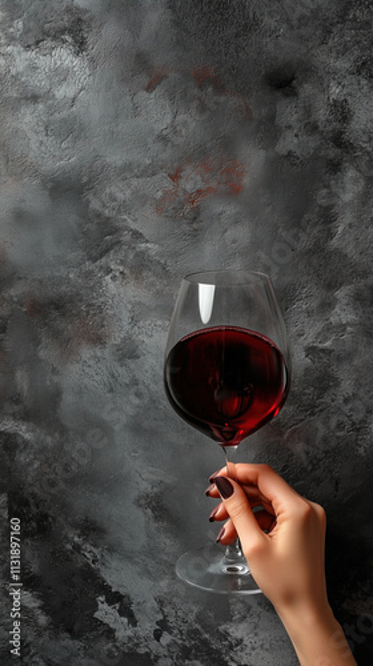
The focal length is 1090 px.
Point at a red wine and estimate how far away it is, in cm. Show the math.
Pixel: (225, 381)
Endpoints: (165, 369), (287, 393)
Span in the image = √((287 - 165)² + (393 - 369)²) = 124 px
Physical span ≈ 8.3 cm
Depth = focal length × physical span / span in the image = 1090 × 8.3 / 124 = 73.0 cm
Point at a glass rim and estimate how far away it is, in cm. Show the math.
Pixel: (228, 276)
Endpoints: (183, 277), (269, 277)
Span in the image = 269 - 183 = 86 px
Physical span ≈ 6.1 cm
Depth = focal length × physical span / span in the image = 1090 × 6.1 / 86 = 77.3 cm
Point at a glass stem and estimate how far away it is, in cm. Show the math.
Pixel: (232, 473)
Endpoints: (229, 446), (233, 562)
Span in the image = √((233 - 229)² + (562 - 446)²) = 116 px
Physical span ≈ 8.4 cm
Depth = focal length × physical span / span in the image = 1090 × 8.4 / 116 = 78.9 cm
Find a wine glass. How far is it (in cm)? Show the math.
Pixel: (225, 385)
Endpoints: (217, 590), (228, 271)
Span in the image = √((228 - 217)² + (590 - 271)²) = 319 px
Physical span ≈ 21.6 cm
Depth = focal length × physical span / span in the image = 1090 × 21.6 / 319 = 73.8 cm
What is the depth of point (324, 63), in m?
0.782
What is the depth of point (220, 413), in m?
0.729
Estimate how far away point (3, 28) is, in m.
0.821
